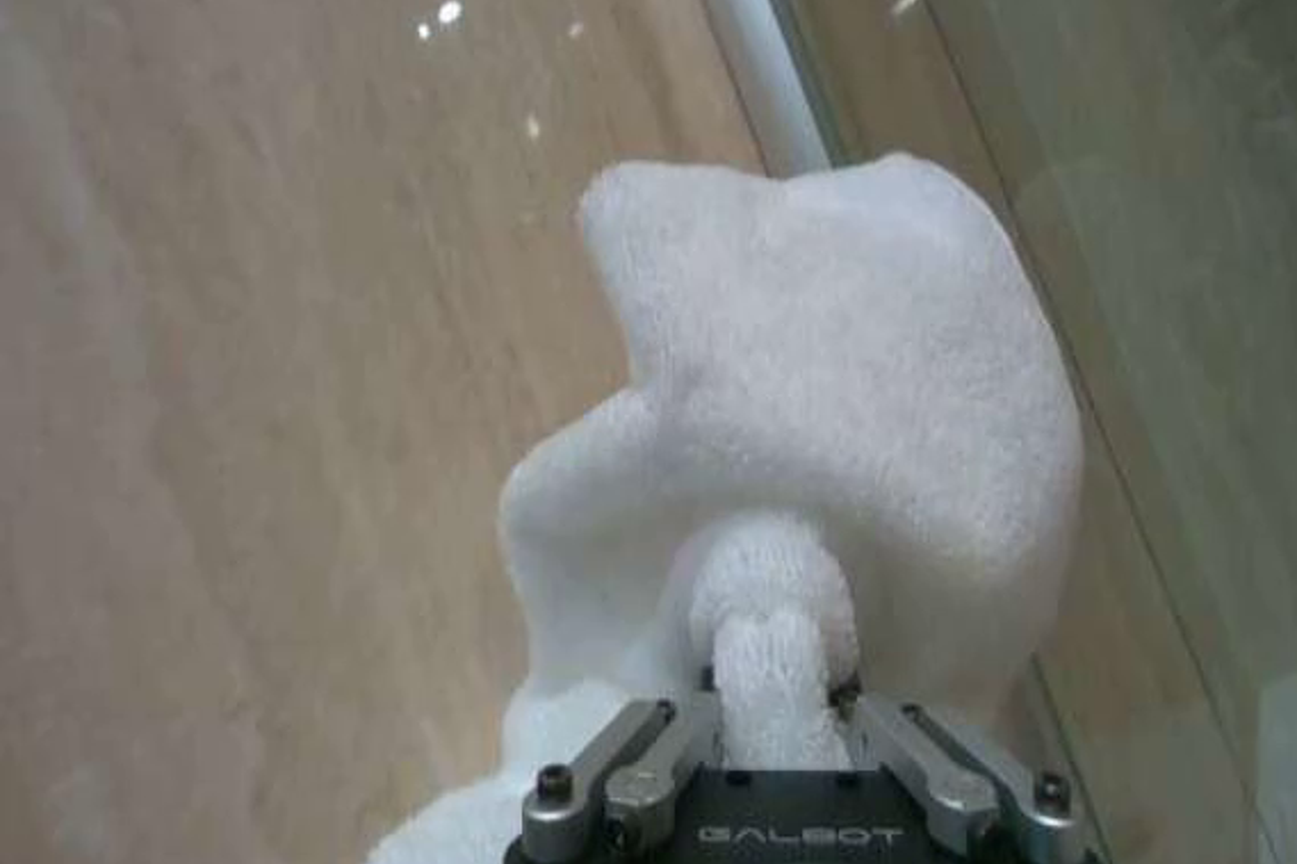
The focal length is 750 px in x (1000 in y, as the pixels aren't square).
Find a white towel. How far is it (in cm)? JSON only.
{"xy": [837, 438], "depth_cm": 19.3}
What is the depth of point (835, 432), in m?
0.194
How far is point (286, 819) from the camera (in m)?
0.204
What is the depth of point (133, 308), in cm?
21.3
